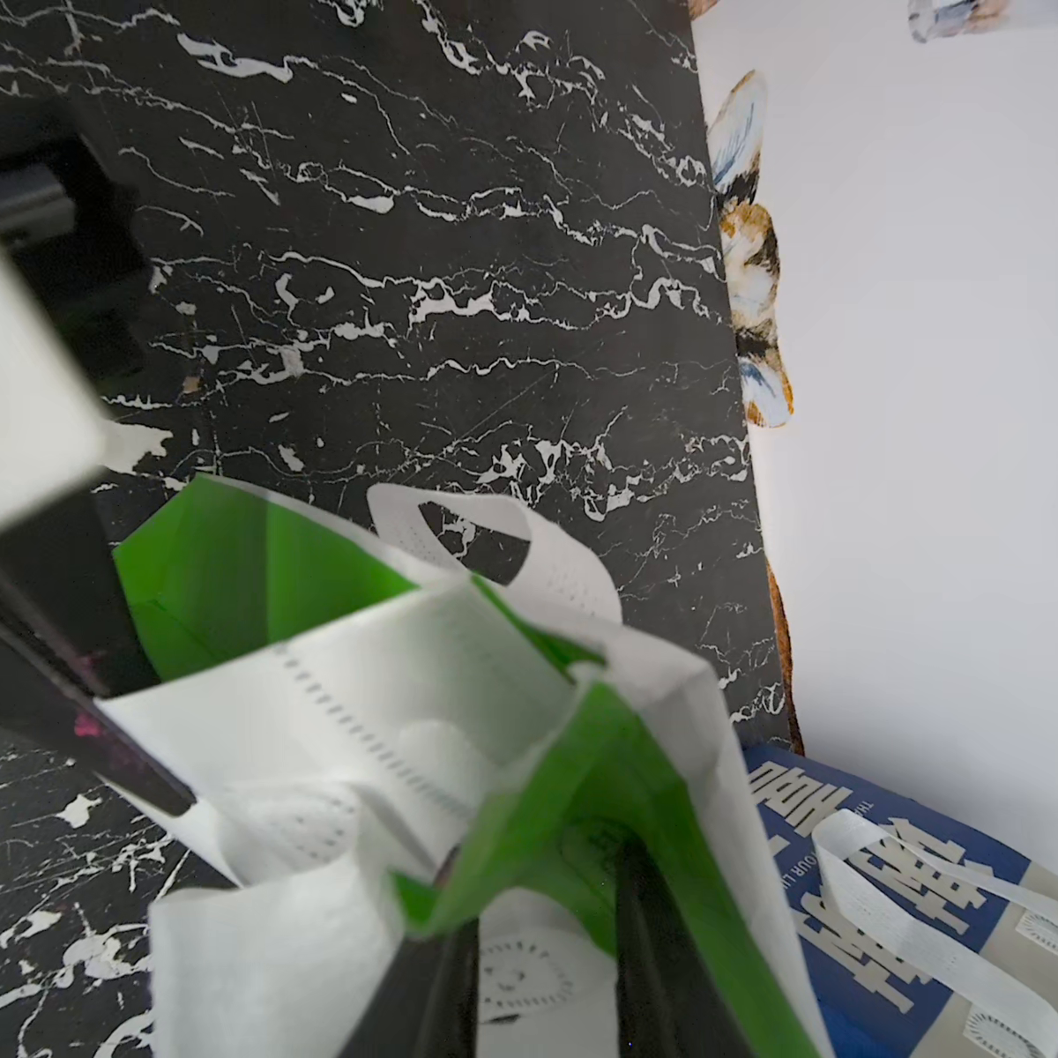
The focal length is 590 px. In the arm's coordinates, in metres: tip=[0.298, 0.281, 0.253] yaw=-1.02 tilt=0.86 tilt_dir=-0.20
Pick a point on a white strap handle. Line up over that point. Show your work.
White strap handle: at (990, 986)
Where the gripper would land: (243, 699)
Gap right in the picture ≈ 0.290 m
Gap up in the picture ≈ -0.123 m
Picture right, in the arm's axes = (cos(yaw), sin(yaw)) = (cos(-1.02), sin(-1.02)) = (0.523, -0.852)
Picture up, in the arm's axes = (-sin(yaw), cos(yaw)) = (0.852, 0.523)
Move = gap right × picture right + gap up × picture up = 0.290 × (0.523, -0.852) + (-0.123) × (0.852, 0.523) = (0.047, -0.311) m
Goal = tip + move = (0.298, 0.281) + (0.047, -0.311) = (0.345, -0.030) m
Length of the move = √(0.047² + (-0.311)²) = 0.315 m
Already lined up (within 0.02 m)? 0.315 ≥ 0.02, so no
